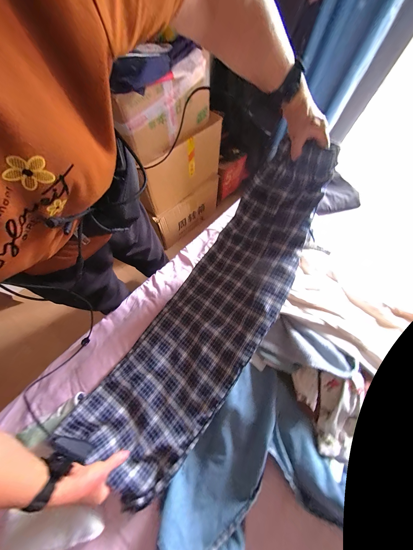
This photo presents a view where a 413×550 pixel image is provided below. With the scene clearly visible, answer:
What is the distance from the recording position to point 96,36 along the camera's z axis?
13.6 cm

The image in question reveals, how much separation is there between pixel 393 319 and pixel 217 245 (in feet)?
2.056

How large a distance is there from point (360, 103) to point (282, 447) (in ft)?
5.211

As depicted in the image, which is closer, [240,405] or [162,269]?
[240,405]

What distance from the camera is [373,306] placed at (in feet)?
1.979

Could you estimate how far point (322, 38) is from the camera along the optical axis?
2.677 ft

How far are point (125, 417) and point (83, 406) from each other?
0.105 metres

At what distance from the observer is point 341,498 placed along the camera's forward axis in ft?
1.142

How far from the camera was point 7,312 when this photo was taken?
41.32 inches

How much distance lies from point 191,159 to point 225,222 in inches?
15.11

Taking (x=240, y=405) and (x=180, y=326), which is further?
(x=180, y=326)

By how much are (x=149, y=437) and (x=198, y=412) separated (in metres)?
0.131

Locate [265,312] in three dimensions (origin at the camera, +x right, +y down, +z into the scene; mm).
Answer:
(145, 93, 448)

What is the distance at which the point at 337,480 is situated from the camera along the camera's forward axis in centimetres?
37.4

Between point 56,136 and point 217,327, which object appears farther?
point 217,327

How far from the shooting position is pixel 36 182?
6.40 inches

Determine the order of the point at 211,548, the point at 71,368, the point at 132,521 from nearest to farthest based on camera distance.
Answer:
1. the point at 211,548
2. the point at 132,521
3. the point at 71,368

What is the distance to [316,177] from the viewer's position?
1.393 ft

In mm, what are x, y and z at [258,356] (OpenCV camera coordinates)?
(138, 214, 475)

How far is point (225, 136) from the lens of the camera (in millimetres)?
1133

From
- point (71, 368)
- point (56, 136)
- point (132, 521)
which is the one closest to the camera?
point (56, 136)

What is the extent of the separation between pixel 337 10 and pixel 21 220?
1298mm

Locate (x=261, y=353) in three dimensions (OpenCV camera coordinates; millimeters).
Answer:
(143, 204, 469)
